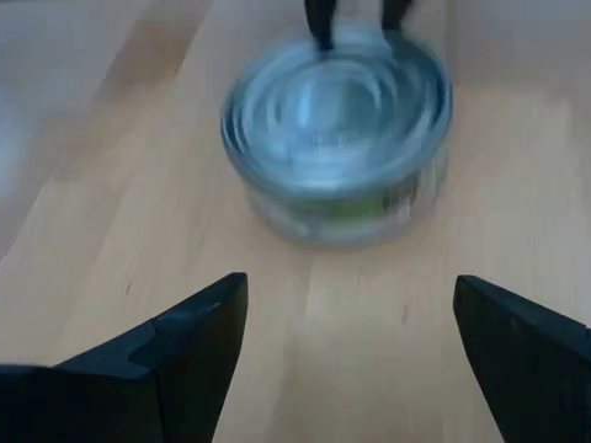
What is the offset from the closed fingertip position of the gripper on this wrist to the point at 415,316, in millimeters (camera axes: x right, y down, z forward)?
(26, 11, 21)

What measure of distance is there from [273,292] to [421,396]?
5.9 cm

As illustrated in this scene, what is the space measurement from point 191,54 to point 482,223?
0.584 feet

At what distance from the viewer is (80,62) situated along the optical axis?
9.59 inches

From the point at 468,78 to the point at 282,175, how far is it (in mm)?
105

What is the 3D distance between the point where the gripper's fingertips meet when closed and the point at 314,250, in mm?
42

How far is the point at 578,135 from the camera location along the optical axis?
0.497ft

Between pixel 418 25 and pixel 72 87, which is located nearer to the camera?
pixel 418 25

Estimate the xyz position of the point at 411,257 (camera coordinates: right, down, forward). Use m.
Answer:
(0.041, 0.013, 0.140)

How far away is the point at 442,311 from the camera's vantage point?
0.13 meters

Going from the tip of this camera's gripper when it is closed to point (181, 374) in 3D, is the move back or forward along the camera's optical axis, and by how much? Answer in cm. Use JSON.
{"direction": "back", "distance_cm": 4.2}

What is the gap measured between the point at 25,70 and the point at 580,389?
0.31 metres

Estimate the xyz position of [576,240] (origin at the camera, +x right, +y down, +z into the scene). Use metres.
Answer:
(0.096, 0.007, 0.131)

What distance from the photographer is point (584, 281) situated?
0.408 feet

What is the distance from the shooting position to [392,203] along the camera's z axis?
139 mm

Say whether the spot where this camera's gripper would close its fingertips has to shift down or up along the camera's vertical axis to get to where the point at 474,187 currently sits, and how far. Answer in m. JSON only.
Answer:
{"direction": "up", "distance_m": 0.033}

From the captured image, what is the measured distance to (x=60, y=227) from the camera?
180mm

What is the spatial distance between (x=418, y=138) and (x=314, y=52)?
0.06 meters

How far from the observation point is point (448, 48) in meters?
0.19

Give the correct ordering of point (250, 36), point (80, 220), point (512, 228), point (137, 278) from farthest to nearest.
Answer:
point (250, 36)
point (80, 220)
point (137, 278)
point (512, 228)

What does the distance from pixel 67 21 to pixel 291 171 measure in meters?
0.24

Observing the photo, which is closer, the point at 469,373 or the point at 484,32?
the point at 469,373

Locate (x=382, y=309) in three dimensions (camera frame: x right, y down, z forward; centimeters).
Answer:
(2.9, 3.0, 13.3)

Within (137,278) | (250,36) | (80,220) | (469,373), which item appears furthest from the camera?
(250,36)

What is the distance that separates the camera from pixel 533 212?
14.0 centimetres

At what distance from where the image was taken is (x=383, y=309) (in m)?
0.13

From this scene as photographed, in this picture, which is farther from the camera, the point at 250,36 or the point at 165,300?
the point at 250,36
